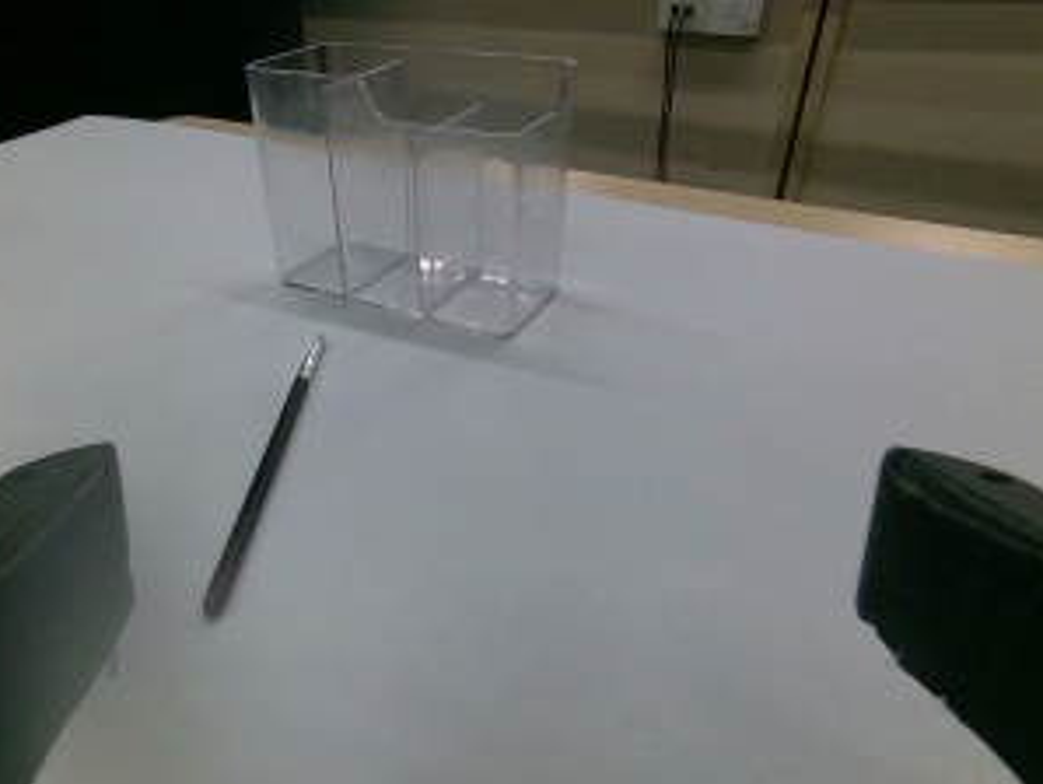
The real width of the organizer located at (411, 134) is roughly 5.2 inches.
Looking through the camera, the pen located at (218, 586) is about 8.4 inches away.
